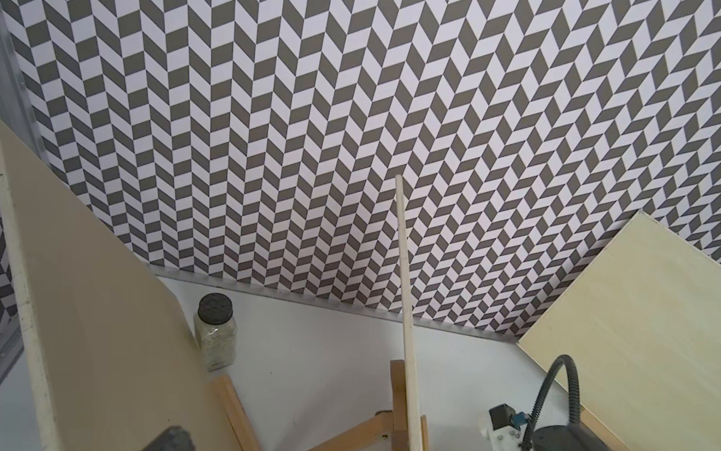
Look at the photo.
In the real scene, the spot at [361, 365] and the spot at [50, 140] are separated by 58.2cm, point to point.
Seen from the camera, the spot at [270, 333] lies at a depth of 65.1cm.
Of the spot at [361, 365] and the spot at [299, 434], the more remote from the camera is the spot at [361, 365].
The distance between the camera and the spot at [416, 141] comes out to 54.0cm.
